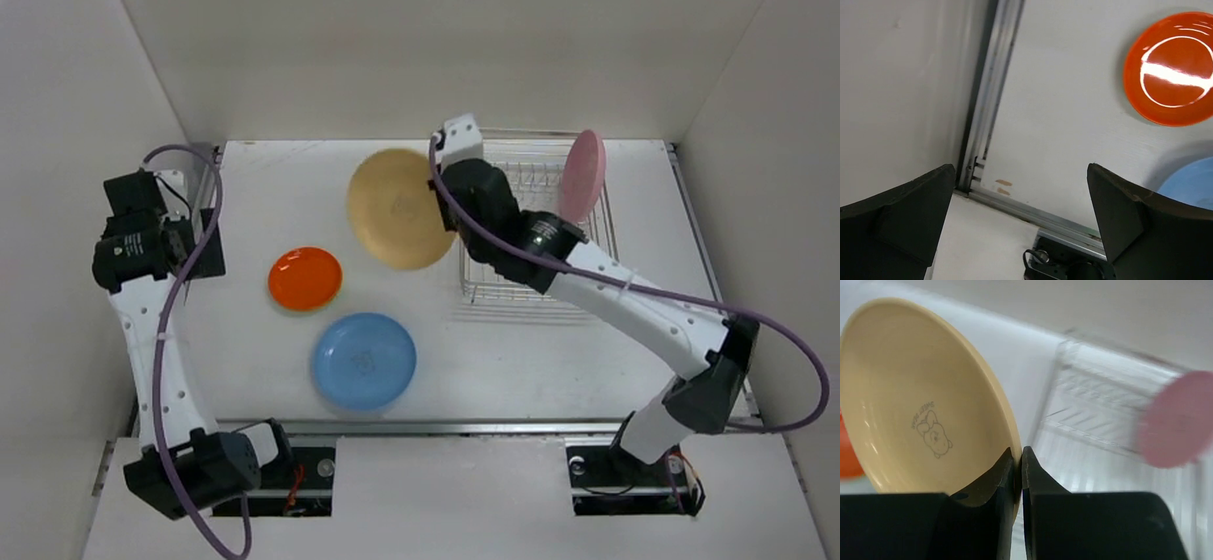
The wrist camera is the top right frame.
Compared with the jaws, the metal rail at pixel <991, 99> is off to the left.
